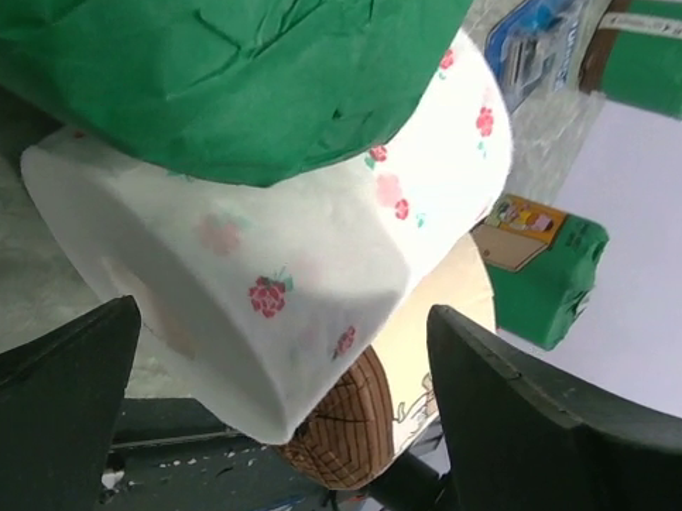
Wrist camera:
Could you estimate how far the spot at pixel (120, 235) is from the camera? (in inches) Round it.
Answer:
~5 inches.
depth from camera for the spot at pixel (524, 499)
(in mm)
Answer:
~84 millimeters.
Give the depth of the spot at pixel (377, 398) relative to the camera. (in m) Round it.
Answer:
~0.23 meters.
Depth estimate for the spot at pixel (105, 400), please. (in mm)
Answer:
~122 millimeters.
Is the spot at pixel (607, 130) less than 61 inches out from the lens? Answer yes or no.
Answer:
Yes.
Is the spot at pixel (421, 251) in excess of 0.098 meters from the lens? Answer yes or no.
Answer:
Yes.
